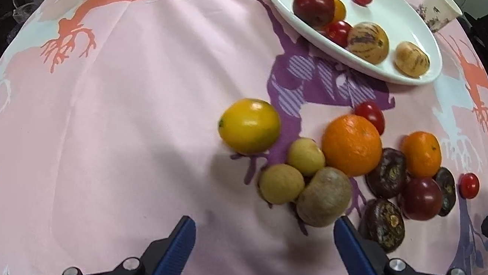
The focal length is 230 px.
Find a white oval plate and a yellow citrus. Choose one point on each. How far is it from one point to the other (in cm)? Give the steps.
White oval plate: at (395, 14), depth ≈ 26.8 cm
Yellow citrus: at (249, 126), depth ≈ 14.3 cm
Offset across the image ≈ 30.3 cm
Depth offset = 26.8 - 14.3 = 12.5 cm
Distance = √(offset across the image² + depth offset²) = √(30.3² + 12.5²) = 32.8 cm
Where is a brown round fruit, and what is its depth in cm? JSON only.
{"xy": [324, 197], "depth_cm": 13.7}
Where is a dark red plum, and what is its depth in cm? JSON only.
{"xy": [421, 199], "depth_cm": 15.1}
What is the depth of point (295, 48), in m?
0.208
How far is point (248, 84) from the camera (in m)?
0.186
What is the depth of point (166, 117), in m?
0.165
